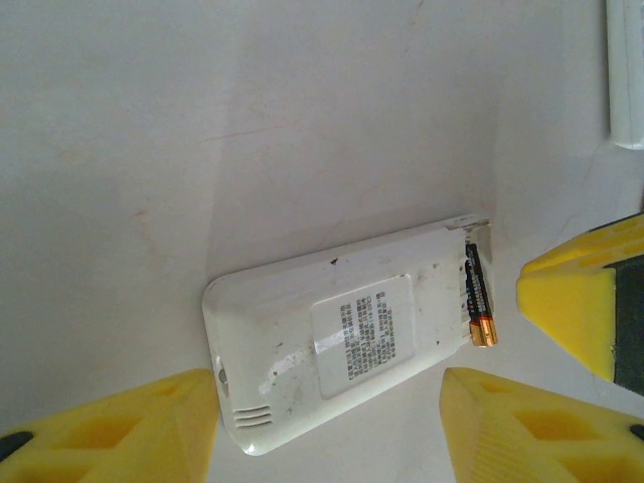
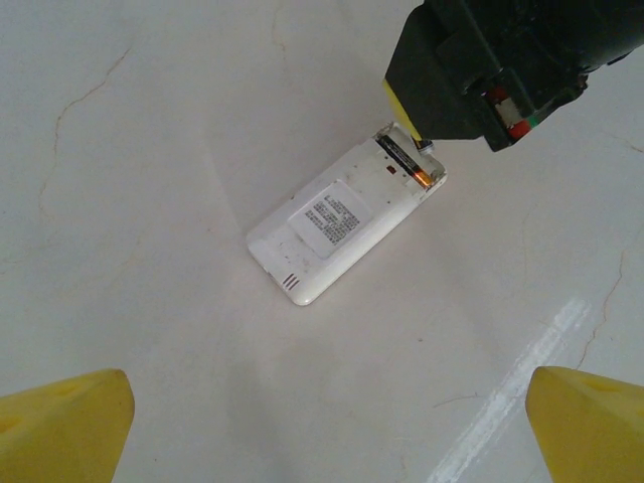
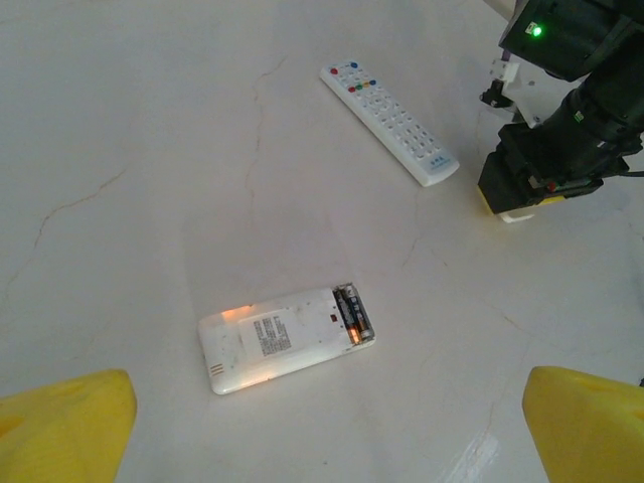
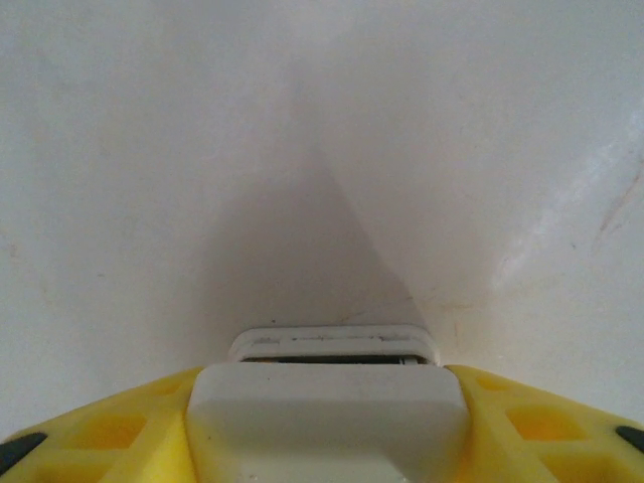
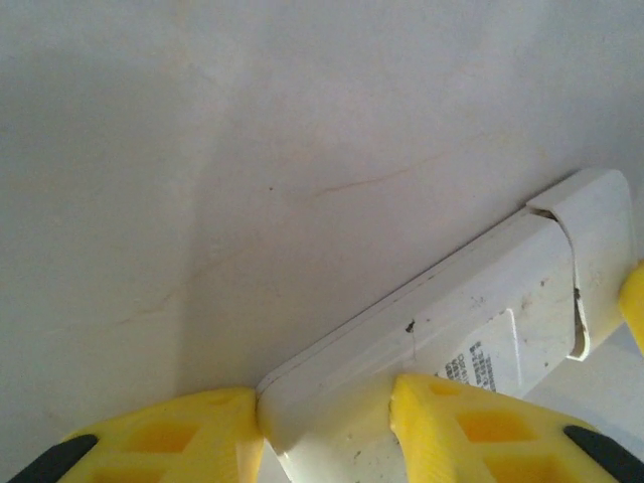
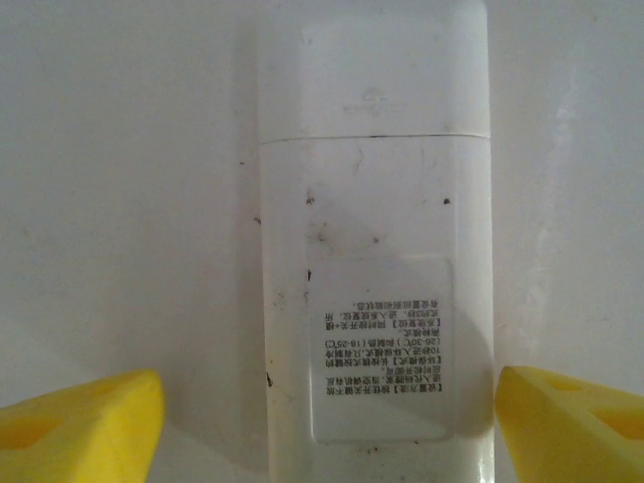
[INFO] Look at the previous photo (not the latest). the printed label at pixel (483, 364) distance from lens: 9.8 centimeters.
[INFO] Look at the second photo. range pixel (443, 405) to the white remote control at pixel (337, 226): 11.5 centimeters.
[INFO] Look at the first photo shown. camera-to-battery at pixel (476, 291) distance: 16.0 centimeters.
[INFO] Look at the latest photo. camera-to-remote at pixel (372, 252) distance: 8.5 centimeters.
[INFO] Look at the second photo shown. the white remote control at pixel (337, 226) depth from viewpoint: 22.4 centimeters.
